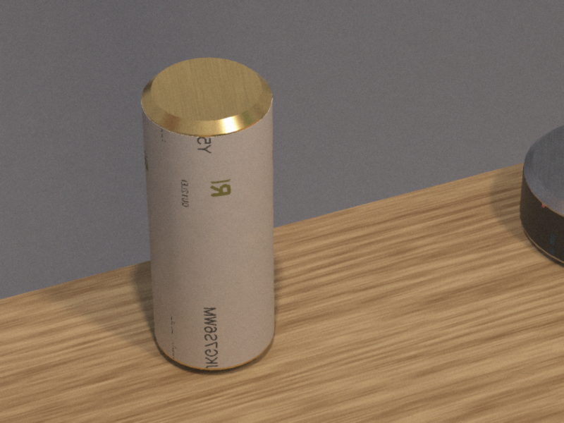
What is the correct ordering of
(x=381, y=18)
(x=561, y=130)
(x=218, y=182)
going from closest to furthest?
1. (x=218, y=182)
2. (x=561, y=130)
3. (x=381, y=18)

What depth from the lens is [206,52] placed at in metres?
2.28

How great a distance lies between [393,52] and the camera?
2.28 m

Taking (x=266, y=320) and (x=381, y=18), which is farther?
(x=381, y=18)

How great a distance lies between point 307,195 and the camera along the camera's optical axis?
6.795 feet

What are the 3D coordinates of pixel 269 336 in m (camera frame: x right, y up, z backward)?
(-0.005, -0.055, -0.866)

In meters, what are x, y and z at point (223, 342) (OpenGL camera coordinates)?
(-0.025, -0.056, -0.847)

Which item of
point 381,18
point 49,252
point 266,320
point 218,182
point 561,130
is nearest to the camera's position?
point 218,182

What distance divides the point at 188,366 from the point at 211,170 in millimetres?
109

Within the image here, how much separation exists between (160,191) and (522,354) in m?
0.18

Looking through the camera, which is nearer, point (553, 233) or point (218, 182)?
point (218, 182)

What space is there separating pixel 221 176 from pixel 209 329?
0.08 meters

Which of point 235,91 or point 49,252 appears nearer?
point 235,91

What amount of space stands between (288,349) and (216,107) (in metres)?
0.14

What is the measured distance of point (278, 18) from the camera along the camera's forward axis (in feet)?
7.68

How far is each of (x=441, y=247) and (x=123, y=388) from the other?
173 millimetres

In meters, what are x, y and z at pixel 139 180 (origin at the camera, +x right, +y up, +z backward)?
(-0.151, 0.033, -2.092)

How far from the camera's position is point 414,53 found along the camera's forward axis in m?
2.28

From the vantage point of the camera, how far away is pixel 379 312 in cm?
89.2

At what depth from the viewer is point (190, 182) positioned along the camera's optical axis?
0.79 metres

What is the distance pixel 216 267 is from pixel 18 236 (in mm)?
1223

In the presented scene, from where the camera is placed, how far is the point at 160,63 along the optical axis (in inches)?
89.23

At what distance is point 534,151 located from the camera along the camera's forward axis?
3.047ft
